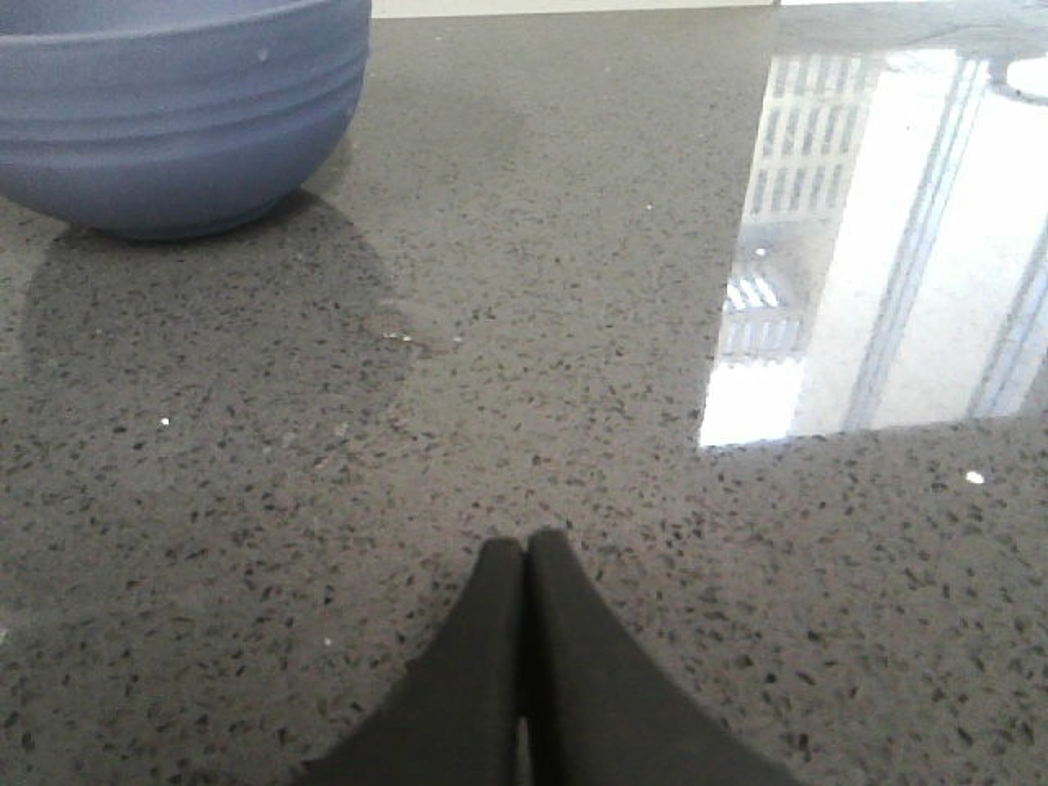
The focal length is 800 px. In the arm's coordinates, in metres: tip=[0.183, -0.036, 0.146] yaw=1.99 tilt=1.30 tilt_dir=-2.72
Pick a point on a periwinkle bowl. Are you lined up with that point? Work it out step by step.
Periwinkle bowl: pixel (161, 118)
Going straight down, the gripper lands at: (539, 714)
Error right in the image ≈ -0.095 m
Error up in the image ≈ 0.142 m
Image right, in the arm's axes = (cos(yaw), sin(yaw)) = (cos(1.99), sin(1.99)) = (-0.407, 0.913)
Image up, in the arm's axes = (-sin(yaw), cos(yaw)) = (-0.913, -0.407)
Move = error right * image right + error up * image up = -0.095 * (-0.407, 0.913) + 0.142 * (-0.913, -0.407) = (-0.091, -0.145) m
New position = tip + move = (0.183, -0.036) + (-0.091, -0.145) = (0.092, -0.181) m
Distance to move = sqrt((-0.091)^2 + (-0.145)^2) = 0.171 m
Lined up (within 0.02 m)? 0.171 >= 0.02, so no
